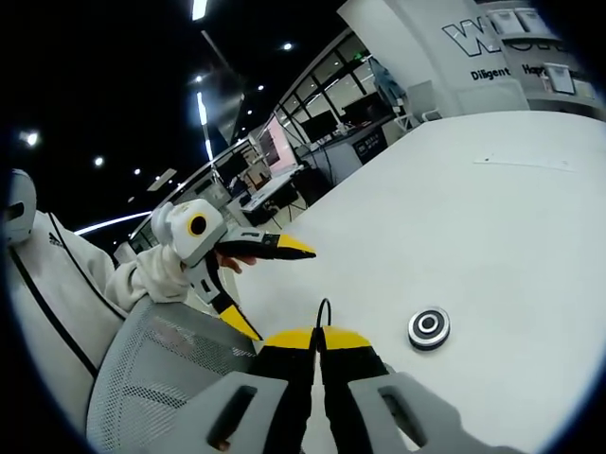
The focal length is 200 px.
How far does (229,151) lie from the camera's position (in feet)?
16.347

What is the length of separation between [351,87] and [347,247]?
3.998 m

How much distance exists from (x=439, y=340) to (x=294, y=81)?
5132 mm

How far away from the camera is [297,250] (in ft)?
0.789

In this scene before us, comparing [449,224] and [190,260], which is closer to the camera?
[190,260]

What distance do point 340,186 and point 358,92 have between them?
3.562 m

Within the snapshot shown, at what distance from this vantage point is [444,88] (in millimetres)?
1361

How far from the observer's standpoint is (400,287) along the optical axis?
22.7cm

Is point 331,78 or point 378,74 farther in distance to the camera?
point 331,78

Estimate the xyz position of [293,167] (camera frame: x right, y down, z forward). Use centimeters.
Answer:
(-7.6, -25.0, 74.6)

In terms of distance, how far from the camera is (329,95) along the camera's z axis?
362.5cm

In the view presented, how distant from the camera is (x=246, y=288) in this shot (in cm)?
44.0

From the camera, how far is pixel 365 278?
0.899 feet

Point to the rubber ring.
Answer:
(325,306)

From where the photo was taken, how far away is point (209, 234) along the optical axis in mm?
226

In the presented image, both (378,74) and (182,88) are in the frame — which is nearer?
(378,74)

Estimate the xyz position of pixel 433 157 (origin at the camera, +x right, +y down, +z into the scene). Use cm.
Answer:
(34.5, -21.4, 47.0)

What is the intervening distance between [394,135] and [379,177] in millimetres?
2058
